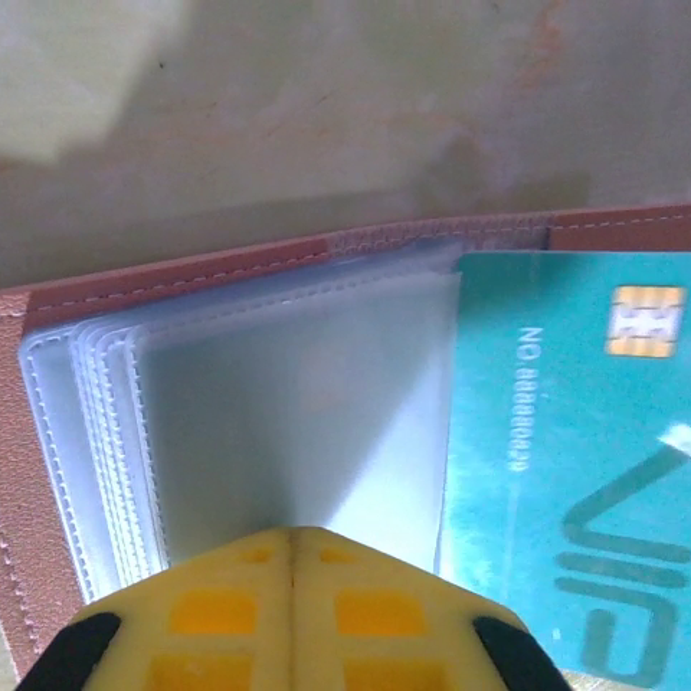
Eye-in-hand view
Gripper needs to face the teal credit card. What's the shift across and up/down? No need to be exact. Reply in plain English.
Answer:
To center the teal credit card on the tool axis, the gripper moves 47 millimeters right and 16 millimeters up.
